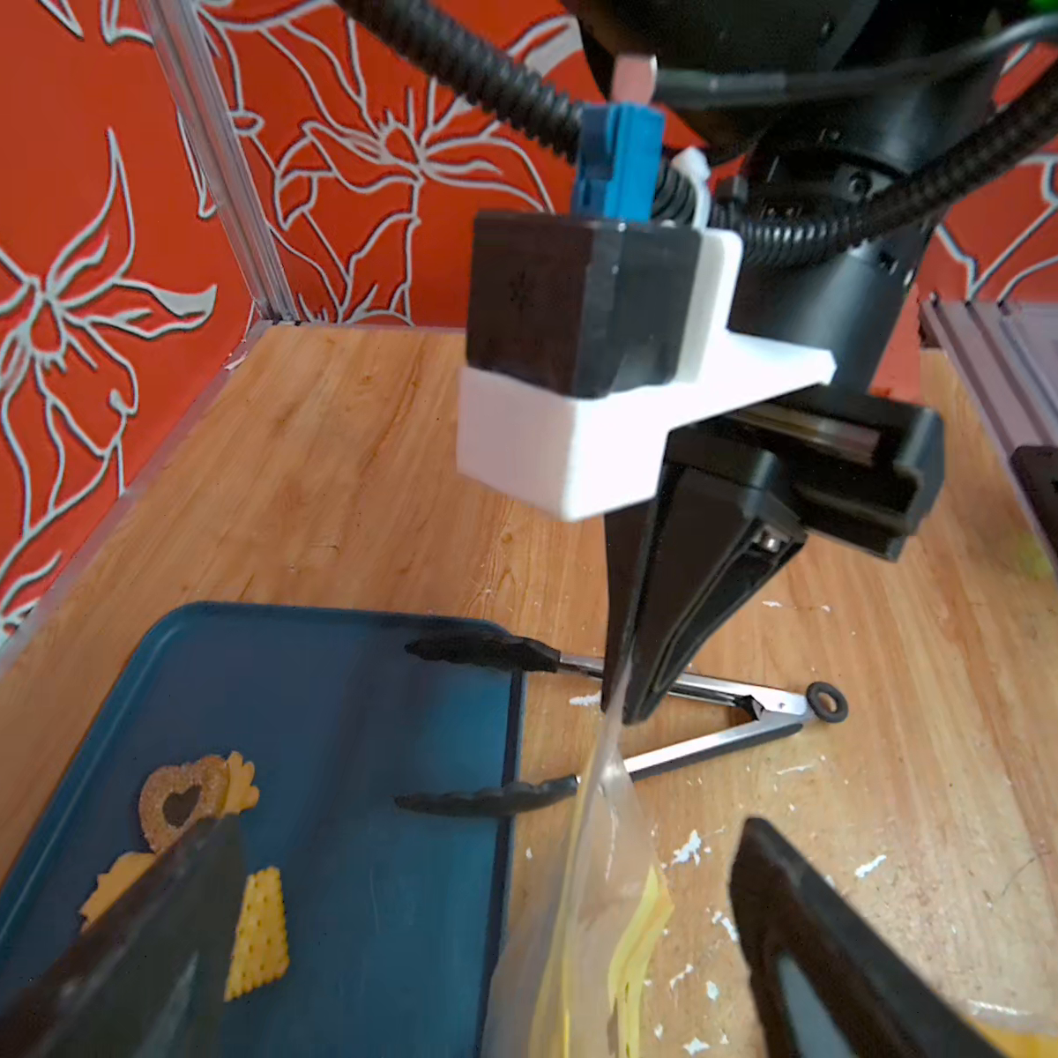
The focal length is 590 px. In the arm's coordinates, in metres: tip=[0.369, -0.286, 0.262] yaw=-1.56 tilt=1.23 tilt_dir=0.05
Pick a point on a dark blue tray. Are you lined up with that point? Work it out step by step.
Dark blue tray: pixel (358, 725)
Going straight down, the gripper lands at: (557, 1019)
Offset right in the picture ≈ -0.112 m
Offset up in the picture ≈ 0.135 m
Picture right, in the arm's axes = (cos(yaw), sin(yaw)) = (cos(-1.56), sin(-1.56)) = (0.011, -1.000)
Picture up, in the arm's axes = (-sin(yaw), cos(yaw)) = (1.000, 0.011)
Move = offset right × picture right + offset up × picture up = -0.112 × (0.011, -1.000) + 0.135 × (1.000, 0.011) = (0.134, 0.113) m
New position = tip + move = (0.369, -0.286) + (0.134, 0.113) = (0.503, -0.173) m
Distance to move = √(0.134² + 0.113²) = 0.175 m
Lined up (within 0.02 m)? 0.175 ≥ 0.02, so no
